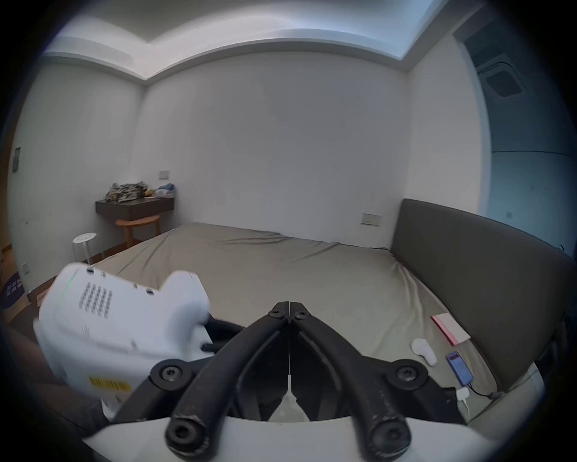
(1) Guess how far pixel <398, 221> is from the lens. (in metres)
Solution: 1.293 m
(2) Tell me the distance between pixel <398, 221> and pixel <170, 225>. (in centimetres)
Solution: 237.7 cm
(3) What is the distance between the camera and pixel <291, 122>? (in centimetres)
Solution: 128.1 cm
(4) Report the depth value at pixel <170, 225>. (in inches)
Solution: 66.8 in
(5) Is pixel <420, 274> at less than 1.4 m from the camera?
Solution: yes
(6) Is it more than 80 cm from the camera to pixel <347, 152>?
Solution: yes
